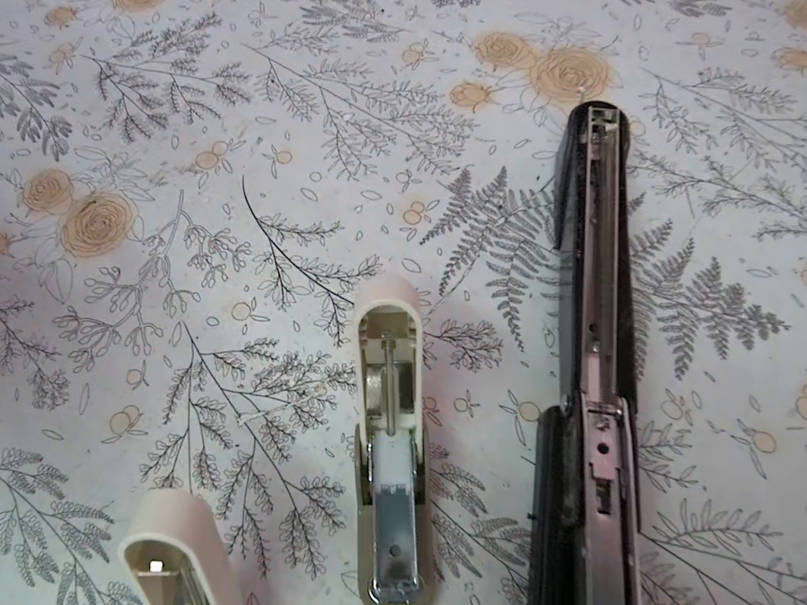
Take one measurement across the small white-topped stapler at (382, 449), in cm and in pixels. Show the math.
Physical size ≈ 2.6 cm
Endpoints: (355, 450), (425, 448)
Apparent size = sqrt((425 - 355)^2 + (450 - 448)^2) = 70 px
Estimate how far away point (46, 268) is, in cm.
27.1
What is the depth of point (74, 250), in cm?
27.4
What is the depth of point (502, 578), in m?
0.196
